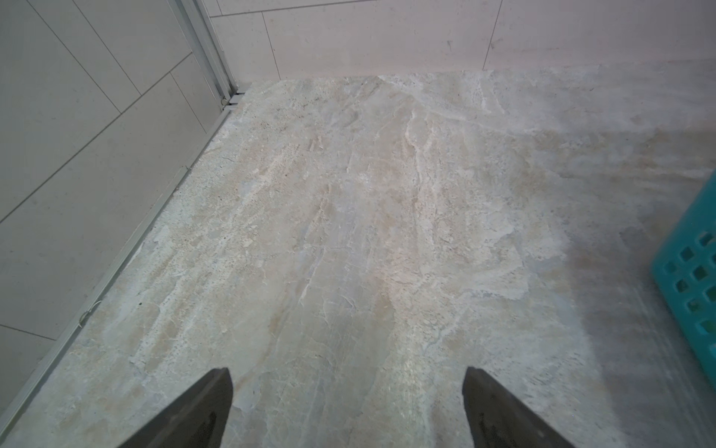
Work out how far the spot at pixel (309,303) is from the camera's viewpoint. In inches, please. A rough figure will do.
7 inches.
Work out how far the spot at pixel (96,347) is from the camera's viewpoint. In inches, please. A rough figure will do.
7 inches.
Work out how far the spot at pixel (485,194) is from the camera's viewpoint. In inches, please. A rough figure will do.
8 inches.
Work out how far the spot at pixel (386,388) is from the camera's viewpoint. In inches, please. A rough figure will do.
6 inches.
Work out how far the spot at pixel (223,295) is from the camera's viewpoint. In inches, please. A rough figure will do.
7 inches.
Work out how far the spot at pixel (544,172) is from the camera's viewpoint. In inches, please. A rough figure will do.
9 inches.
